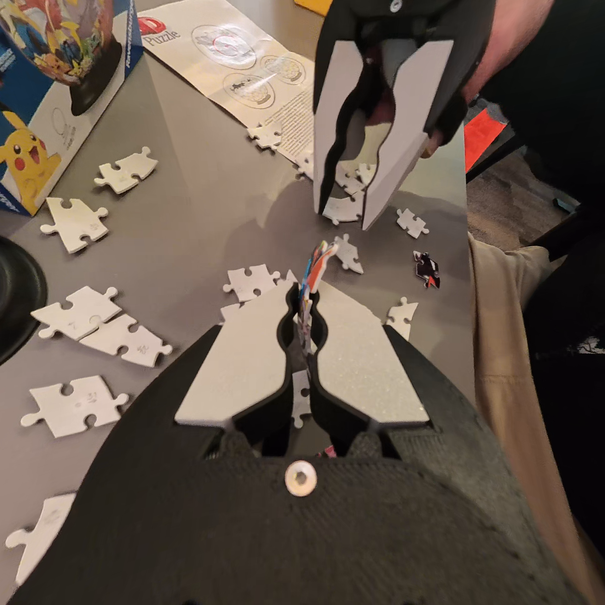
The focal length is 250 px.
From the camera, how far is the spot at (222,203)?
20.2 cm

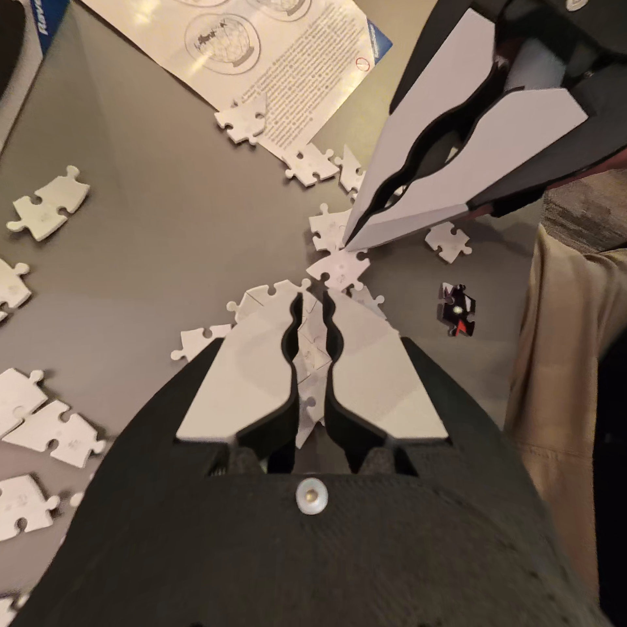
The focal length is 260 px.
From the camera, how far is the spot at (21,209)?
14.4 cm

